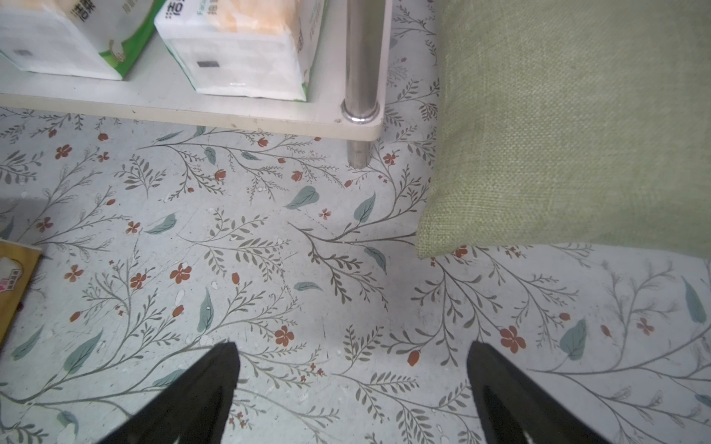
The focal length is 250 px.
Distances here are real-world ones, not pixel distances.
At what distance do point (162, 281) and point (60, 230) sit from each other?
0.118 metres

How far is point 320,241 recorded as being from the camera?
0.753ft

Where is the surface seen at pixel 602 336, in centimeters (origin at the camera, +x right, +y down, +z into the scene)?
(20.0, 8.8, 19.9)

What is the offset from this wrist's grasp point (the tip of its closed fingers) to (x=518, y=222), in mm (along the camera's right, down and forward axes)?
(95, -48, 48)

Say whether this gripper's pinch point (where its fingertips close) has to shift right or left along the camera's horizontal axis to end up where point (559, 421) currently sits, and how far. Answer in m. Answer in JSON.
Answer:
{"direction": "right", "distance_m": 0.049}

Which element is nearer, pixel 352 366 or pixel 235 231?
pixel 352 366

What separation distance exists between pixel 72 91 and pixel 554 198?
36.8 centimetres

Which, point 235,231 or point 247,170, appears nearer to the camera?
point 235,231

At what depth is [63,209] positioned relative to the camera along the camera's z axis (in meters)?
0.241

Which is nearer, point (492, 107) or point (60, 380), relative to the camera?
point (492, 107)

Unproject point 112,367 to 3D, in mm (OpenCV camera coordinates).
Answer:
(-184, 107, 191)

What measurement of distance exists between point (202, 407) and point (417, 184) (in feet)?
0.738

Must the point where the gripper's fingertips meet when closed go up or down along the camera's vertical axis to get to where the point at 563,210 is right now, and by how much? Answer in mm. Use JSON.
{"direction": "up", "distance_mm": 55}

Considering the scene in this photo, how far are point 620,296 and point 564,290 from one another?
4.6 cm

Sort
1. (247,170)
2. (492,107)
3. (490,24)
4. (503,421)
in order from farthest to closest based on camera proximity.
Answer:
(247,170), (490,24), (492,107), (503,421)

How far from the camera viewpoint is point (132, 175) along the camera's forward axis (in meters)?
0.256

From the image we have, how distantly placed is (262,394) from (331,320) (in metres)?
0.069

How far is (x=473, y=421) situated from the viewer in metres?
0.178

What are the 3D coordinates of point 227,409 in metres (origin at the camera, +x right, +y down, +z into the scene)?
(-0.045, 0.064, 0.089)

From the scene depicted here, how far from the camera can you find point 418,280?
0.216 metres

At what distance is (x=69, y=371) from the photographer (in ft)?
0.624

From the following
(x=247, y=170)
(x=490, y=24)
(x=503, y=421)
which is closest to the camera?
(x=503, y=421)

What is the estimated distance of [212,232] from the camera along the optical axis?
0.762 ft

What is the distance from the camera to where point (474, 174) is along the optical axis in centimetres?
14.8

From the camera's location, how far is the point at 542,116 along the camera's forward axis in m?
0.144

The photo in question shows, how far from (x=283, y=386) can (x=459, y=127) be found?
219 mm

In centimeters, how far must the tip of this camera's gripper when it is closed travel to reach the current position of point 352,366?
11.1
